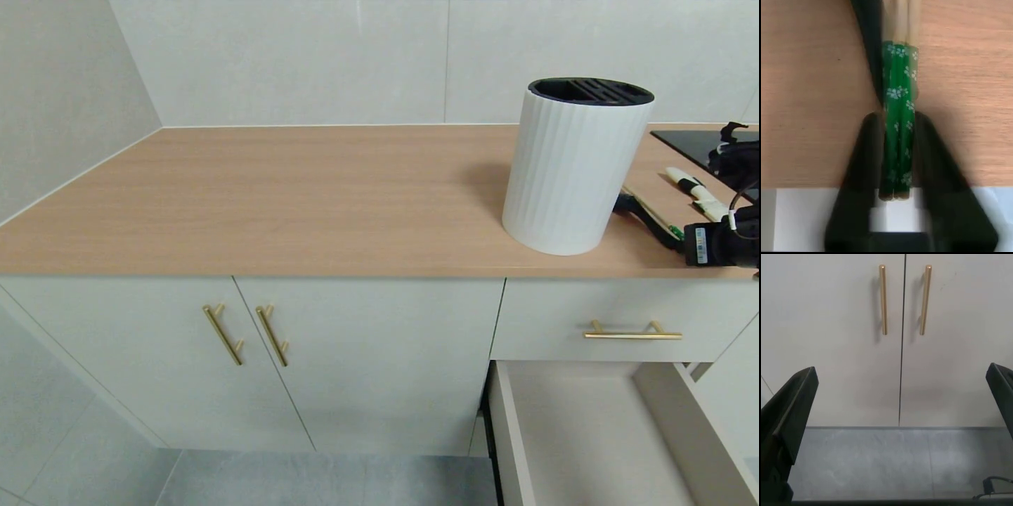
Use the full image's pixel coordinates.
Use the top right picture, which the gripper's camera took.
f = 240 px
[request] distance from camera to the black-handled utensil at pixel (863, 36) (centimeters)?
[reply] Estimated at 13.9 centimeters.
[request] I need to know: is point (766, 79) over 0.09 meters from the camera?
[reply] Yep.
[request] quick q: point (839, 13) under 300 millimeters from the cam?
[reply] Yep.
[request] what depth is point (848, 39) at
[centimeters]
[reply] It's about 14.7 centimeters away.
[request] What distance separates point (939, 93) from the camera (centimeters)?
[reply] Looks like 15.1 centimeters.
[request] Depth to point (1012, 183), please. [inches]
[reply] The camera is 5.9 inches from point (1012, 183).
